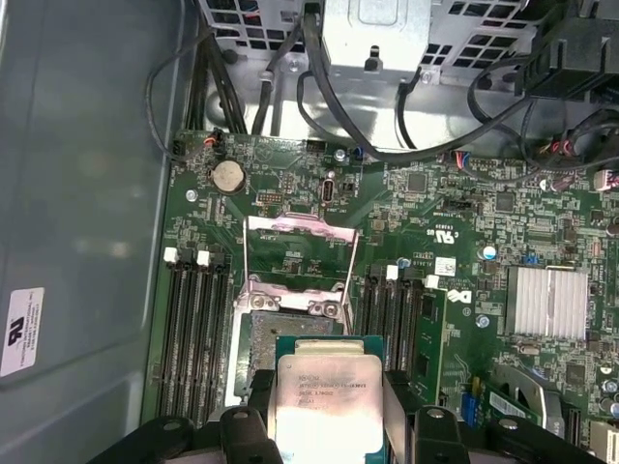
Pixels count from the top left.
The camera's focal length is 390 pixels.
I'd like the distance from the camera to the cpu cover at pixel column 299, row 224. From the lens, the cpu cover at pixel column 299, row 224 is about 24.9 cm away.
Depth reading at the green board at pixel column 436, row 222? From where the picture was taken, the green board at pixel column 436, row 222 is about 24.9 cm away.
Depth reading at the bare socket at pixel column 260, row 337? Looking through the camera, the bare socket at pixel column 260, row 337 is about 24.2 cm away.
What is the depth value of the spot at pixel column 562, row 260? The depth of the spot at pixel column 562, row 260 is 24.5 cm.
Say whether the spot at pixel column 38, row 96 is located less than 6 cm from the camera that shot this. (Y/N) N
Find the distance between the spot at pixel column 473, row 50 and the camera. The spot at pixel column 473, row 50 sits 24.1 cm from the camera.
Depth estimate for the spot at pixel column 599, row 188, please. From where the picture was taken, the spot at pixel column 599, row 188 is about 24.6 cm away.
